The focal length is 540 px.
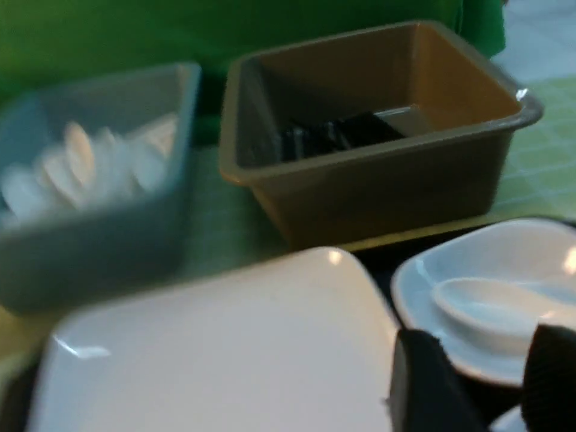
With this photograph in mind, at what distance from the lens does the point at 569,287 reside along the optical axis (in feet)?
0.989

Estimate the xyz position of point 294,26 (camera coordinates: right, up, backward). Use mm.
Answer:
(6, 193, -559)

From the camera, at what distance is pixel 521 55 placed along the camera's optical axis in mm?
616

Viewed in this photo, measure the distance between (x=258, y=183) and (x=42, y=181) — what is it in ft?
0.901

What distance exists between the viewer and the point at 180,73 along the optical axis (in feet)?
1.854

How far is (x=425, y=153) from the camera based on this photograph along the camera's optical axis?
328 millimetres

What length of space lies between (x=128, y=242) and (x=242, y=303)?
9.8 centimetres

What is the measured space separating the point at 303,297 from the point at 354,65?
0.925ft

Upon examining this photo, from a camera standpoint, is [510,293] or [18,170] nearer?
[510,293]

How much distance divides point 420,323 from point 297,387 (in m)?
0.076

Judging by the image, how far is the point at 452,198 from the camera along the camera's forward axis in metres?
0.362

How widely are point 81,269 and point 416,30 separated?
0.368 meters

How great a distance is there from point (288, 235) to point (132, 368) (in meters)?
0.135

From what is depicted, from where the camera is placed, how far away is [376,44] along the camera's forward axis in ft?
1.730

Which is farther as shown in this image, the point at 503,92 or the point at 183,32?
the point at 183,32

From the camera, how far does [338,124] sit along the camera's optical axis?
1.775 ft

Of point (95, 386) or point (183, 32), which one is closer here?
point (95, 386)

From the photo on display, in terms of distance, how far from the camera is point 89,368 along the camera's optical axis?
1.170 feet

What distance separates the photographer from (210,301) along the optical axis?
36.7 centimetres

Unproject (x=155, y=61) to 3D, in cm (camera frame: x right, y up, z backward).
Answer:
(-14.3, 16.6, -58.8)

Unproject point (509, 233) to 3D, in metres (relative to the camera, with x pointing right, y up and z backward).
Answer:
(0.134, -0.011, -0.333)
